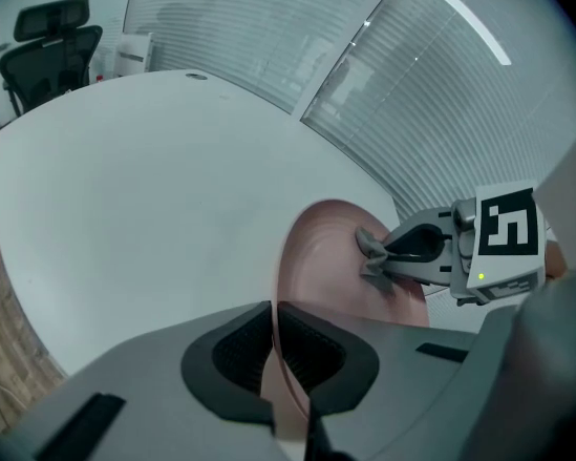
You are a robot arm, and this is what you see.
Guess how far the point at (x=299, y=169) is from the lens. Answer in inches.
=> 10.0 inches
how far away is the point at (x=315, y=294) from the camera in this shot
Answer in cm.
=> 14.5 centimeters
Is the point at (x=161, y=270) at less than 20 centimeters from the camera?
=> Yes
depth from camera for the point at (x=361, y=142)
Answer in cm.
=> 40.9 centimeters
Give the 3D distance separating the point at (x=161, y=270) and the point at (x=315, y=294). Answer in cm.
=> 13.2 centimeters
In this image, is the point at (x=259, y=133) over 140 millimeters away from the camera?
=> Yes
